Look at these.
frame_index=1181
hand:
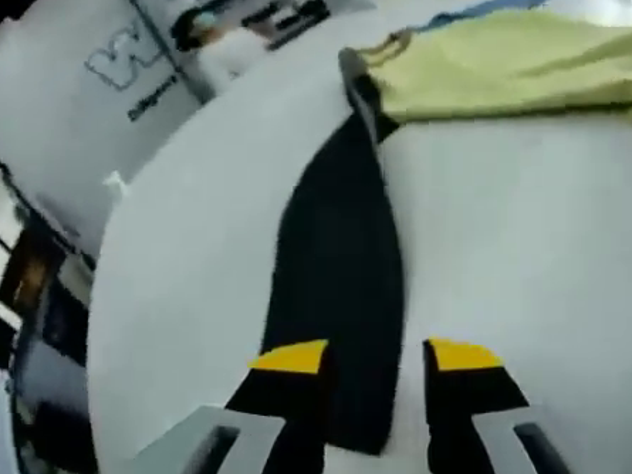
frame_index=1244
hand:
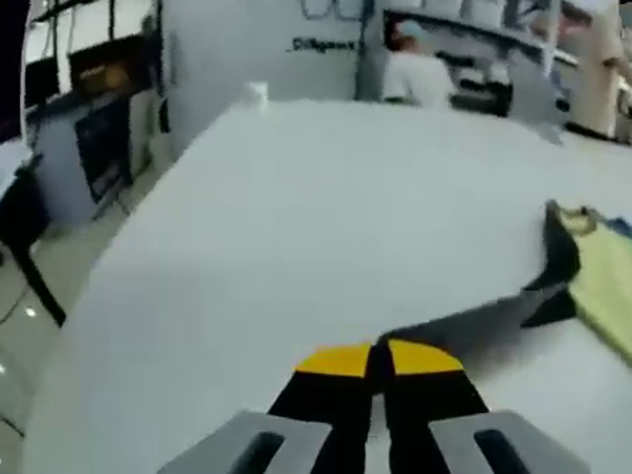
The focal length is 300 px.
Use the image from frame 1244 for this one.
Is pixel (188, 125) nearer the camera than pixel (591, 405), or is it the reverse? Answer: pixel (591, 405)
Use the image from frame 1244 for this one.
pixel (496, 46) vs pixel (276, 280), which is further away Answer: pixel (496, 46)
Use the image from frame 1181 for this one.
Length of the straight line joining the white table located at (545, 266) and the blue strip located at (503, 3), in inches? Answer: 21.9in
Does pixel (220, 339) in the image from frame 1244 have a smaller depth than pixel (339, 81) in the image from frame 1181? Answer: yes
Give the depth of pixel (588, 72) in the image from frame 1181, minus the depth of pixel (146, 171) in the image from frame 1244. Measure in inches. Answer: -86.8in
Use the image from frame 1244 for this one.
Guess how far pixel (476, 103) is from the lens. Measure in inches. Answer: 73.9in
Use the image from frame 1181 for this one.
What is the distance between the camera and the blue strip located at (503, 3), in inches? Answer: 14.0in
